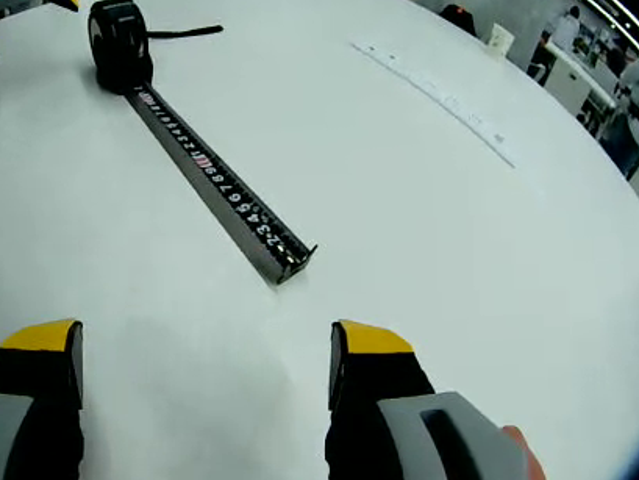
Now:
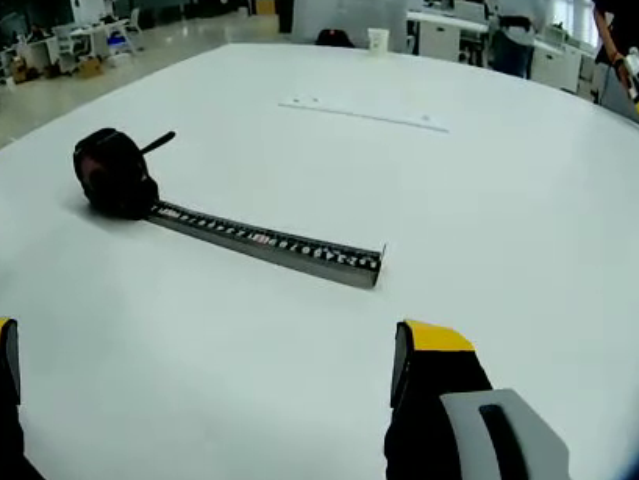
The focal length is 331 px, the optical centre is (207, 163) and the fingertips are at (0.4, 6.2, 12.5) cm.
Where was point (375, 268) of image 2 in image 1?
[290, 265]
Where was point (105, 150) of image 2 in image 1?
[107, 16]
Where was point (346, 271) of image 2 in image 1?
[261, 246]
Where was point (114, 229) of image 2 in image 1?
[94, 93]
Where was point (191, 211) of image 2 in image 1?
[166, 105]
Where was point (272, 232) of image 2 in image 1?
[219, 160]
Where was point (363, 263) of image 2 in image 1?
[280, 250]
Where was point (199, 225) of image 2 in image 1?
[161, 120]
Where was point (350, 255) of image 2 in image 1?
[275, 232]
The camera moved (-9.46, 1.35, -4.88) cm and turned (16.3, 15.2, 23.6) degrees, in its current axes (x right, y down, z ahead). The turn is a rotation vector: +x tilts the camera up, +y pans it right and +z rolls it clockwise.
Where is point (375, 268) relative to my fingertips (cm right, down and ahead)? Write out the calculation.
Match in image 1: (290, 265)
Lens distortion: too large to triangulate
Depth by eye ≈ 21.2 cm
Right of the camera ≈ 12.3 cm
Down from the camera ≈ 7.7 cm
From the fingertips = (right, down, depth) − fingertips = (12.3, 7.7, 21.2) − (0.4, 6.2, 12.5) = (11.9, 1.5, 8.7) cm
Between the fingers? no
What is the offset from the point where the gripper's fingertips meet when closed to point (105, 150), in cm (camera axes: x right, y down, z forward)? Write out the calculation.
Match in image 1: (107, 16)
Lens distortion: too large to triangulate
Depth by eye ≈ 30.6 cm
Right of the camera ≈ -9.8 cm
Down from the camera ≈ -1.2 cm
From the fingertips = (right, down, depth) − fingertips = (-9.8, -1.2, 30.6) − (0.4, 6.2, 12.5) = (-10.2, -7.4, 18.1) cm
Between the fingers? no
